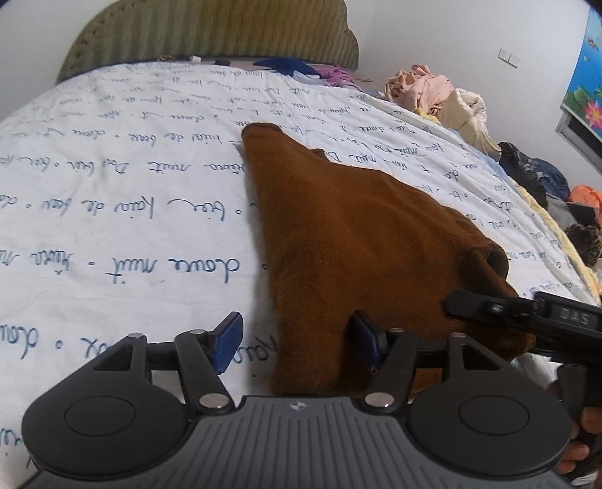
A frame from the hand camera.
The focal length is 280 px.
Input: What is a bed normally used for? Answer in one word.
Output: Sleeping
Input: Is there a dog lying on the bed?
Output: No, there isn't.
Input: Can you see whether the spot at pixel 353,247 or the spot at pixel 133,107 is farther from the camera?
Output: The spot at pixel 133,107, it's more distant.
Input: From where the camera sits, does the spot at pixel 380,243 lie nearer than the spot at pixel 154,183?
Output: yes
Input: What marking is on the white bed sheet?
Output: The sheet is covered in rows of blue cursive writing.
Input: Please report the distance between the lens and the spot at pixel 279,63.
Output: 1004 mm.
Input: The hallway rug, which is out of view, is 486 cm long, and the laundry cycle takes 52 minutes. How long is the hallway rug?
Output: The hallway rug is 486 cm long.
Input: How do the olive striped headboard at 211,34 and the brown knit garment at 349,233 compare, which is closer to the camera?
Output: The brown knit garment is the nearer one.
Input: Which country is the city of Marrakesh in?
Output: Morocco
